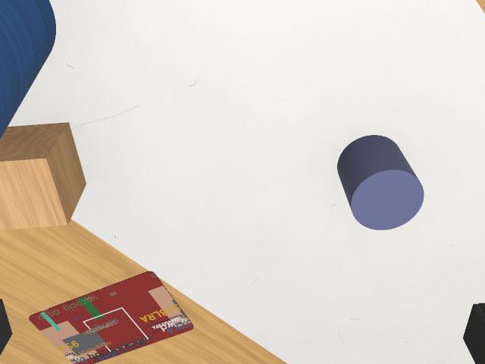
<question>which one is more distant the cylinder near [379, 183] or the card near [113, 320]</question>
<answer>the card</answer>
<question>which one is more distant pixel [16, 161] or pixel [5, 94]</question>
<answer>pixel [16, 161]</answer>
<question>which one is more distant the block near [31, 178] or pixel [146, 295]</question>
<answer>pixel [146, 295]</answer>
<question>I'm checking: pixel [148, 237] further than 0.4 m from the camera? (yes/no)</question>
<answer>no</answer>
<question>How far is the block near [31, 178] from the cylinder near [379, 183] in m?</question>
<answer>about 0.149 m</answer>
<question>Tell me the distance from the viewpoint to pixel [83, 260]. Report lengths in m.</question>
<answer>about 0.280 m</answer>
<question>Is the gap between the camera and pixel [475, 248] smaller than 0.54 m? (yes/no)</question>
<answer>yes</answer>
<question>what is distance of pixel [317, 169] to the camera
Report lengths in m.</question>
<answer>about 0.252 m</answer>
